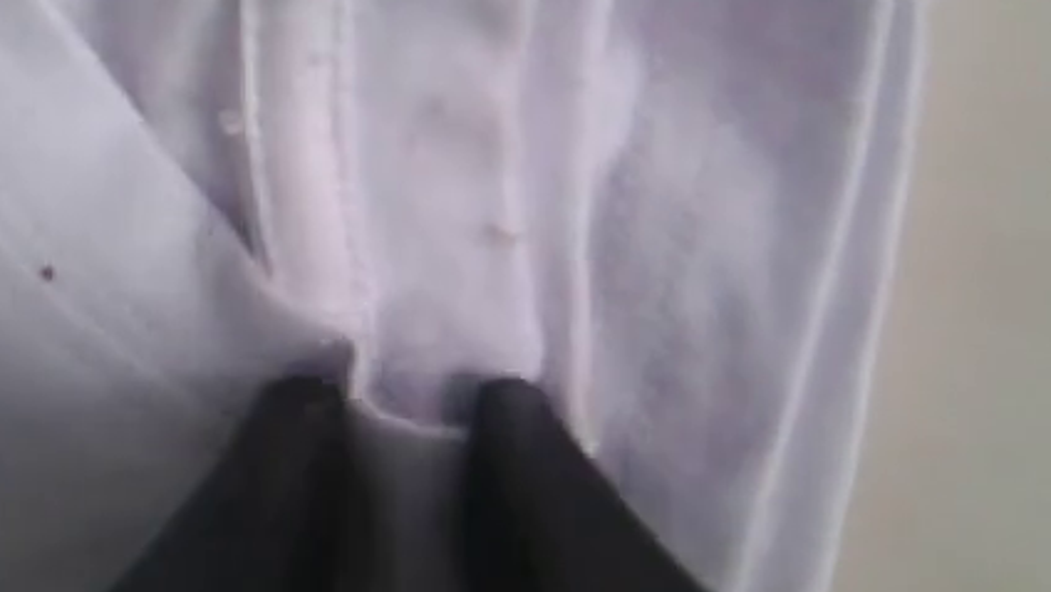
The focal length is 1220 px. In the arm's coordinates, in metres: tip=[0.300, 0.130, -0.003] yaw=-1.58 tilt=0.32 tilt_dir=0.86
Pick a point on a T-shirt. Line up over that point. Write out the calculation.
T-shirt: at (402, 404)
Spot straight below the gripper: (392, 456)
Offset right in the picture ~ 0.004 m
Offset up in the picture ~ 0.010 m
Picture right, in the arm's axes = (cos(yaw), sin(yaw)) = (cos(-1.58), sin(-1.58)) = (-0.009, -1.000)
Picture up, in the arm's axes = (-sin(yaw), cos(yaw)) = (1.000, -0.009)
Move = offset right * picture right + offset up * picture up = 0.004 * (-0.009, -1.000) + 0.010 * (1.000, -0.009) = (0.010, -0.004) m
Target = tip + move = (0.300, 0.130) + (0.010, -0.004) = (0.310, 0.126) m
Distance to move = sqrt(0.010**2 + (-0.004)**2) = 0.011 m
Lined up before moving (within 0.02 m)? 0.011 < 0.02, so yes
